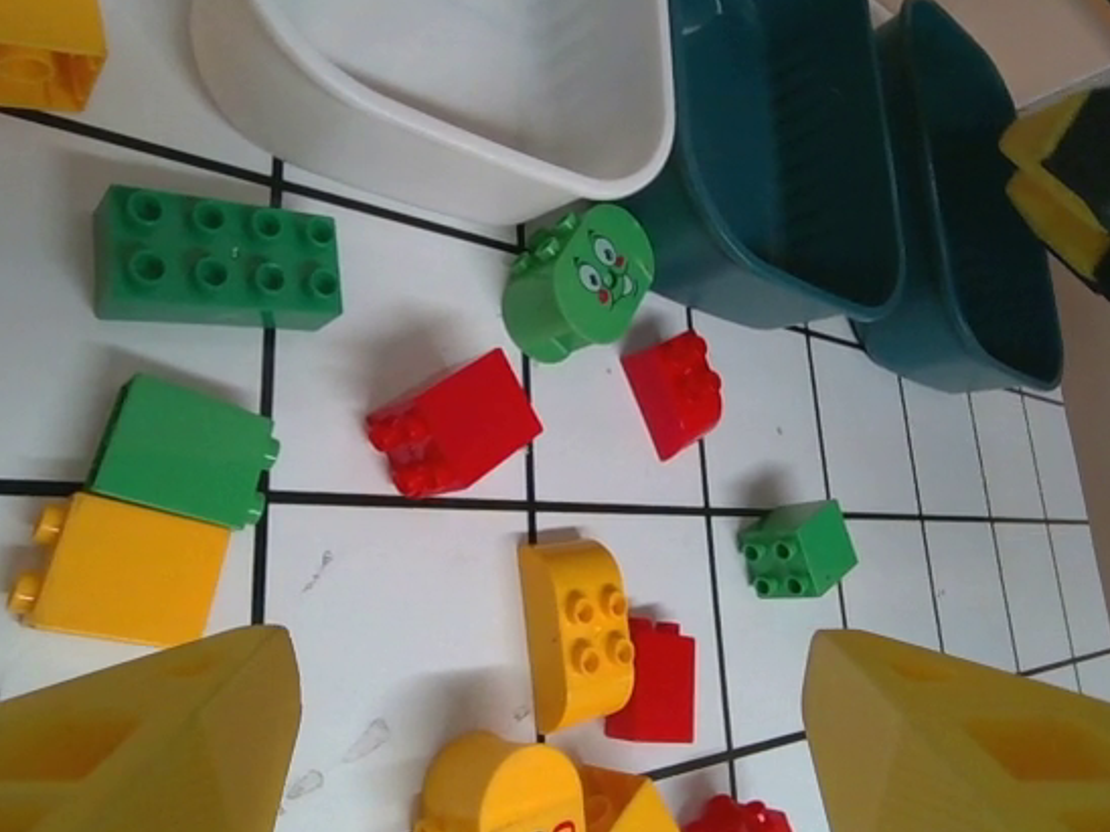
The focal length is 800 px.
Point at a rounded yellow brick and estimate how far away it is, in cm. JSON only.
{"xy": [574, 624], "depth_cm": 26.7}
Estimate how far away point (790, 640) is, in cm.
37.1
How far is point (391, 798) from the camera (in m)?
0.236
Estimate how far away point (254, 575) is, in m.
0.225
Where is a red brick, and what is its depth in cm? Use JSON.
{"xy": [655, 681], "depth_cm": 29.3}
